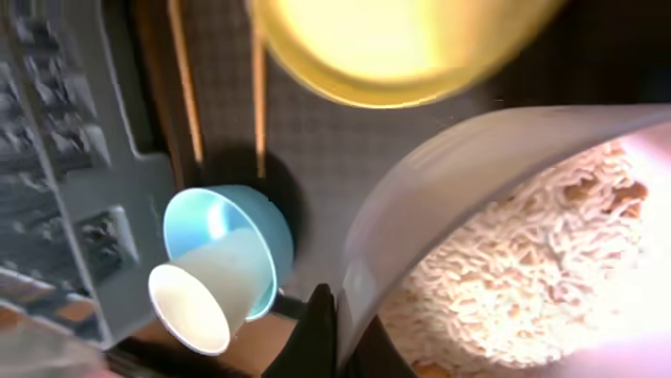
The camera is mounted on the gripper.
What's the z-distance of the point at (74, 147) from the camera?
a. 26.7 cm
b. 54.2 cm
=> a. 26.7 cm
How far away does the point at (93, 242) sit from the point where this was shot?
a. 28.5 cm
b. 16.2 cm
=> a. 28.5 cm
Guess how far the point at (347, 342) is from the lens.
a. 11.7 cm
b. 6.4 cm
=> b. 6.4 cm
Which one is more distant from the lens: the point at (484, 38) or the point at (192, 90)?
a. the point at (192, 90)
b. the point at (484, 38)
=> a. the point at (192, 90)
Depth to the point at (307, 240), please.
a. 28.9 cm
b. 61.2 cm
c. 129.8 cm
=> a. 28.9 cm
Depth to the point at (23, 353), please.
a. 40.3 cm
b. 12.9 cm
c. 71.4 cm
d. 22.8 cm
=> c. 71.4 cm
